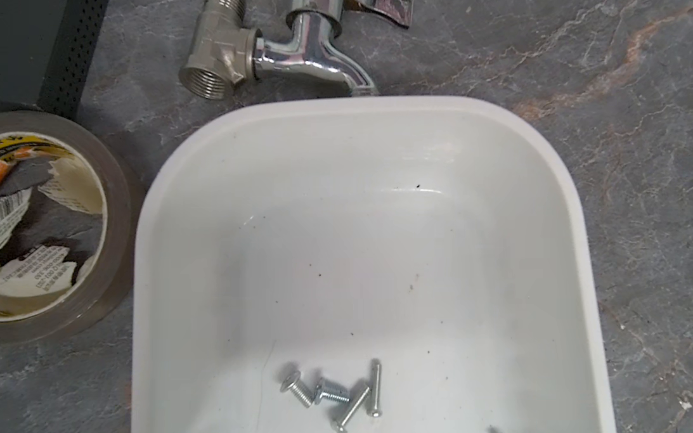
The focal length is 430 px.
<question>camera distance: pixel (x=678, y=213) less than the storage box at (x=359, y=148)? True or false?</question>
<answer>false</answer>
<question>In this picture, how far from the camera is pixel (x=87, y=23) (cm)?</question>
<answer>23.3cm</answer>
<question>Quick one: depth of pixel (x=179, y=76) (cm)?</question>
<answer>22.1cm</answer>
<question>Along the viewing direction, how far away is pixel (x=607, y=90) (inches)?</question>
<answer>9.3in</answer>
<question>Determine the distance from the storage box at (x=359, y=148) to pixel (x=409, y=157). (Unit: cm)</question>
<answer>2.5cm</answer>
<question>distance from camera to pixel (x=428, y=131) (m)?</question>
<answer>0.177m</answer>
